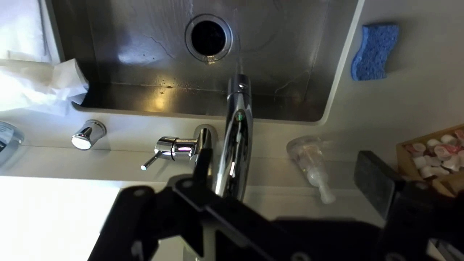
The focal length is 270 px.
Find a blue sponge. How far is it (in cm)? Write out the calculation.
Pixel: (375, 53)
Edge pixels: (359, 47), (389, 55)
Apparent size = √((389 - 359)² + (55 - 47)²) = 31 px
Actual size ≈ 6.3 cm
Distance from the camera = focal length · actual size / apparent size = 270 · 6.3 / 31 = 54.9 cm
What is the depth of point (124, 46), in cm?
67.0
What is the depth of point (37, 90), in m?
0.492
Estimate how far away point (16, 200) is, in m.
0.558
